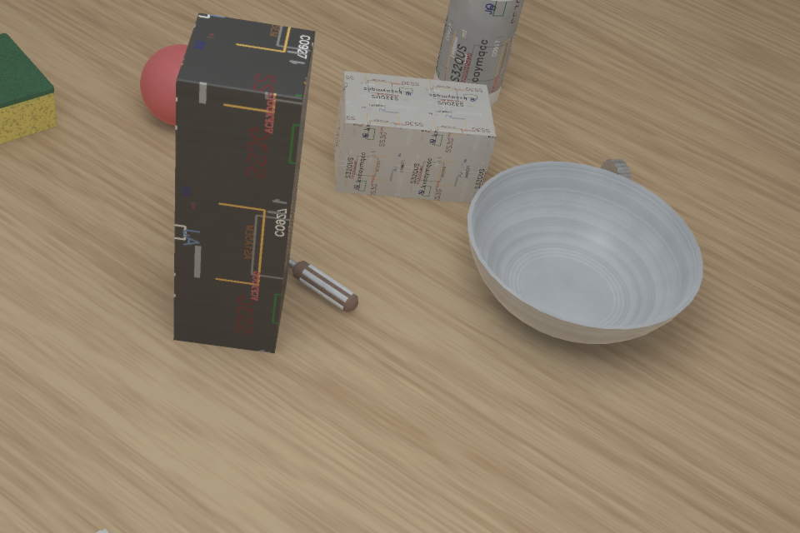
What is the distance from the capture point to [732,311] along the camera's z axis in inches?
33.54

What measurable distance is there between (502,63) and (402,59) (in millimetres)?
109

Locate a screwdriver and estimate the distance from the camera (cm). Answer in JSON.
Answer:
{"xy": [324, 286], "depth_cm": 78.4}

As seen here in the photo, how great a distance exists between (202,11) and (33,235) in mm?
336

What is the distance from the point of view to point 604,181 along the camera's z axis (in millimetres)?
858

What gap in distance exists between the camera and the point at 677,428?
0.76m

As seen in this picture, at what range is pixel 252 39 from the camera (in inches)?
24.81

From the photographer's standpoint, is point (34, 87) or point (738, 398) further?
point (34, 87)

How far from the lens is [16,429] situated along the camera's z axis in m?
0.68

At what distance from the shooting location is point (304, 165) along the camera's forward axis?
0.90 m

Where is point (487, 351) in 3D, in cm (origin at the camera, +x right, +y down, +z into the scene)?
(6.3, 6.2, 78.2)

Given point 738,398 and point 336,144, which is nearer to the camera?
point 738,398

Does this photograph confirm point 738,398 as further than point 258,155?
Yes

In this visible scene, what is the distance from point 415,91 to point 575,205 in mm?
158

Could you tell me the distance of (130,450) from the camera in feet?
2.22

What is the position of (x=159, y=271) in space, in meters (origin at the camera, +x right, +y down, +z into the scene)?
(-0.175, 0.004, 0.788)

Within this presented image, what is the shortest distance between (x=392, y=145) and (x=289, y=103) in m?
0.25

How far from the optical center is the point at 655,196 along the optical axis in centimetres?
84.2
